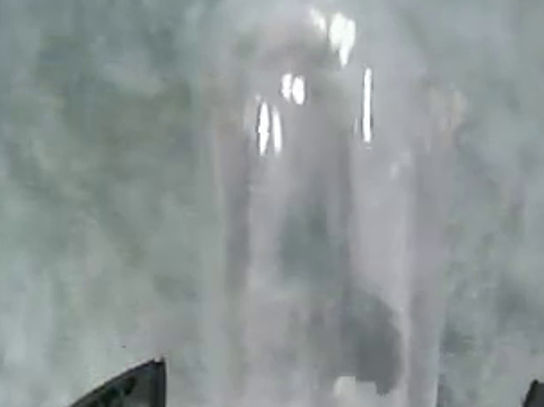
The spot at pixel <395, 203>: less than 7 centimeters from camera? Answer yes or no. No.
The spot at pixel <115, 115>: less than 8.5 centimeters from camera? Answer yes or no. No.
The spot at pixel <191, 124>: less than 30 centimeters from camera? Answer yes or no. Yes.
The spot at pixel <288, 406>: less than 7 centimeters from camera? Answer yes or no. No.
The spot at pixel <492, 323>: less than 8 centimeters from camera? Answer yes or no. No.
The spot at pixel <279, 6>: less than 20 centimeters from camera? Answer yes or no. Yes.
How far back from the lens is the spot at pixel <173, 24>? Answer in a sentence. I'd estimate 14.5 centimeters.
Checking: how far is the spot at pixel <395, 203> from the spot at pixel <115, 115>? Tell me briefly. Close to 5.5 centimeters.
